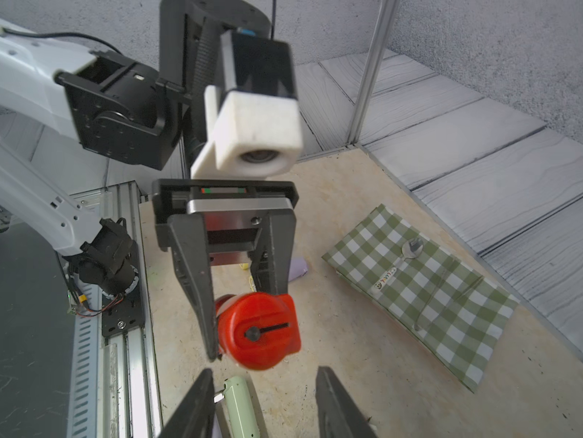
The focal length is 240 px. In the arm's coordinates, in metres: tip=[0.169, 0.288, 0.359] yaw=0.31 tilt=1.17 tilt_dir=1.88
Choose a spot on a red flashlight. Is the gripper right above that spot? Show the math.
Red flashlight: at (257, 330)
Spot straight below the gripper: (265, 434)
Offset right in the image ~ -0.005 m
Offset up in the image ~ 0.020 m
Image right, in the arm's axes = (cos(yaw), sin(yaw)) = (cos(0.31), sin(0.31)) = (0.952, 0.305)
Image up, in the arm's axes = (-sin(yaw), cos(yaw)) = (-0.305, 0.952)
Move = offset right * image right + offset up * image up = -0.005 * (0.952, 0.305) + 0.020 * (-0.305, 0.952) = (-0.011, 0.018) m
Target = tip + move = (0.169, 0.288) + (-0.011, 0.018) = (0.158, 0.306) m
Distance to move = sqrt((-0.011)**2 + 0.018**2) = 0.021 m
Lined up (within 0.02 m)? 0.021 >= 0.02, so no
